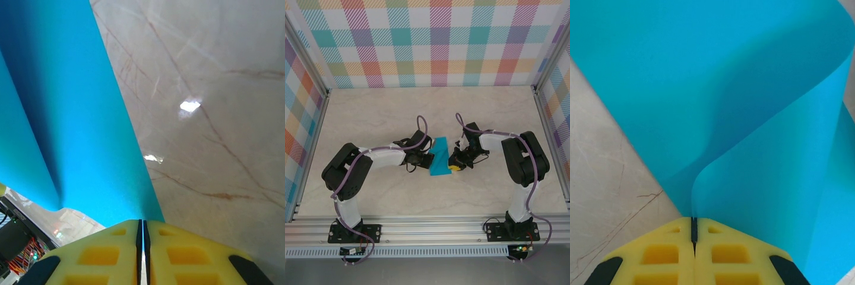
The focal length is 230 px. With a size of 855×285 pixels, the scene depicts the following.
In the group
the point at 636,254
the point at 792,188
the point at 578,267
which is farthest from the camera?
the point at 792,188

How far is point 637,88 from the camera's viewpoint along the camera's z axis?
0.292 ft

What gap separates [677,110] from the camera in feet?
0.31

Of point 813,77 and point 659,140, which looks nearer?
point 659,140

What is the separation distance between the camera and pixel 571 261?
0.08 m

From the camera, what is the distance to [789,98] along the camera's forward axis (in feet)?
0.36

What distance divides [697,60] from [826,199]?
89mm

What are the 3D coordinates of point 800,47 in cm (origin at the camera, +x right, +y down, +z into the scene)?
(4.0, -4.4, 11.1)

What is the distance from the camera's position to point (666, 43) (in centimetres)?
9.2

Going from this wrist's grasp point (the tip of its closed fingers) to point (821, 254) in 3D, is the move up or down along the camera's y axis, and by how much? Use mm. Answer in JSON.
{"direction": "down", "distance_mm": 18}

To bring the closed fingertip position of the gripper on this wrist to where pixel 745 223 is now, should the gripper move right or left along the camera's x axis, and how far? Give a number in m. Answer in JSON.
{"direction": "right", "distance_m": 0.021}

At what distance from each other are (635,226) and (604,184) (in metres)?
0.02

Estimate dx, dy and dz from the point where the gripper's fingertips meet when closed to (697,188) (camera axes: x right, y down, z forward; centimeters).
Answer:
(0.1, -1.7, 0.3)

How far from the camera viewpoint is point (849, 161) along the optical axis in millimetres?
121

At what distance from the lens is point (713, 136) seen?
0.10 m

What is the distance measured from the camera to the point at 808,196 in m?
0.11

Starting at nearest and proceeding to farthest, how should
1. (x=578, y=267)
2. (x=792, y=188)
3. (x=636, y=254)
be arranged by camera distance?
(x=636, y=254), (x=578, y=267), (x=792, y=188)

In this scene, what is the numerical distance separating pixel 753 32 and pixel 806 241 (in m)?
0.10

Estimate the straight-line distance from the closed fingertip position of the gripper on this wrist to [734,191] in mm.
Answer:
23

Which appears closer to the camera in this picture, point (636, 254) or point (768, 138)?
point (636, 254)

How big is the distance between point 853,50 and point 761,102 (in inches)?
2.31

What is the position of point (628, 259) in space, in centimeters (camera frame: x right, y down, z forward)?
(-2.2, 3.1, 5.9)

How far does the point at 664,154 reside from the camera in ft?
0.30

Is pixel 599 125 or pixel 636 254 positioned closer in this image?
pixel 636 254

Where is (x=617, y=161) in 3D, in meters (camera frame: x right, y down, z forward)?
(-0.037, 0.008, 0.088)

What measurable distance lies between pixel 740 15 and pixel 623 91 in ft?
0.20

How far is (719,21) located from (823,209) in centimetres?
9.8
